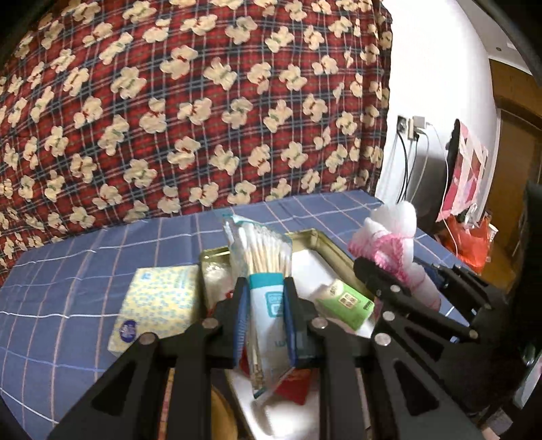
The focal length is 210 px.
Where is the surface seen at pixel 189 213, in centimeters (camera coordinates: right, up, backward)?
(-19.2, 4.6, -49.8)

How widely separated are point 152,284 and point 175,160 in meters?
0.297

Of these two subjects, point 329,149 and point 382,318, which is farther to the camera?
point 329,149

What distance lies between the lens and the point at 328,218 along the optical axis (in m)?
0.480

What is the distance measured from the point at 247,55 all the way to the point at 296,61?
0.130 metres

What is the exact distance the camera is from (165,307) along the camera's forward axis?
0.190 metres

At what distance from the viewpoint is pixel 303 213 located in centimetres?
49.7

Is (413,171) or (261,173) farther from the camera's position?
(413,171)

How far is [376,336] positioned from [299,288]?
8.68 inches

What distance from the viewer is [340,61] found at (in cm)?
39.7

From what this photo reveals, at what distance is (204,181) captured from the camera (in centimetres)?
46.9

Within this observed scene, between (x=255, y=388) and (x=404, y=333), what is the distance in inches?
3.12

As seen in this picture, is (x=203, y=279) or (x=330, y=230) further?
(x=330, y=230)

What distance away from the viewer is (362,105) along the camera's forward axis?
0.500m

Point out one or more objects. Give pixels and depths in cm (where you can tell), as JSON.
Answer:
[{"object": "yellow tissue pack", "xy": [159, 301], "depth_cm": 19.5}, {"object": "red bag", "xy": [469, 237]}, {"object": "blue checked tablecloth", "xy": [68, 281]}, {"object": "open gold tin box", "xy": [325, 242], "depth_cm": 32.1}, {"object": "red bear-print cloth", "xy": [190, 102], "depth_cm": 34.7}]

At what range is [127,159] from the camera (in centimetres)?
35.0

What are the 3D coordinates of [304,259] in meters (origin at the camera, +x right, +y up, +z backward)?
(0.064, -0.046, -0.333)

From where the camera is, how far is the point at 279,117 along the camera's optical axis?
1.479 feet
